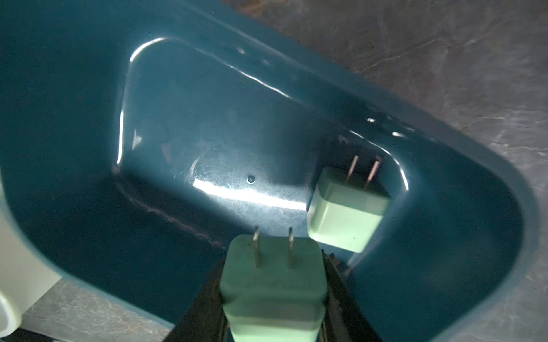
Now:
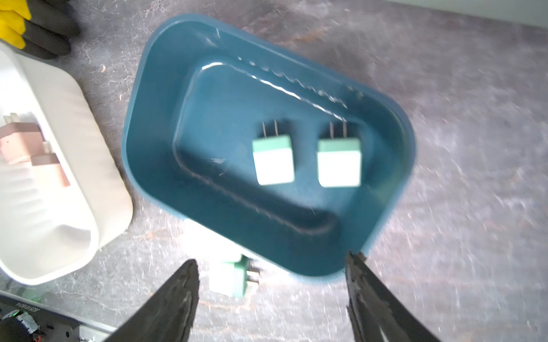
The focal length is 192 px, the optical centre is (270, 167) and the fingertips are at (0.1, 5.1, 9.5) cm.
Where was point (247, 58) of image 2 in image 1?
[216, 39]
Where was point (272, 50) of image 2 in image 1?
[255, 40]
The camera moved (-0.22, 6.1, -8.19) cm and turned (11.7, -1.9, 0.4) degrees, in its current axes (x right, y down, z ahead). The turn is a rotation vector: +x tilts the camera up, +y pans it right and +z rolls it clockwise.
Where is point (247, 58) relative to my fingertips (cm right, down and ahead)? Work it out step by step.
In image 1: (216, 39)
Lens distortion: small, but non-square pixels can throw off triangulation
Depth ≈ 19.9 cm
Right of the camera ≈ -2.4 cm
Down from the camera ≈ -10.6 cm
From the fingertips = (right, down, depth) - fingertips = (-2.4, -10.6, 19.9) - (0.1, 5.1, 9.5) = (-2.5, -15.7, 10.4) cm
Would the fingertips close on that exact spot? no
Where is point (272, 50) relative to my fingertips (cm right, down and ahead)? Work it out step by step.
In image 1: (255, 40)
Lens distortion: small, but non-square pixels can throw off triangulation
Depth ≈ 15.2 cm
Right of the camera ≈ 0.2 cm
Down from the camera ≈ -8.7 cm
From the fingertips = (right, down, depth) - fingertips = (0.2, -8.7, 15.2) - (0.1, 5.1, 9.5) = (0.1, -13.8, 5.7) cm
Would the fingertips close on that exact spot? no
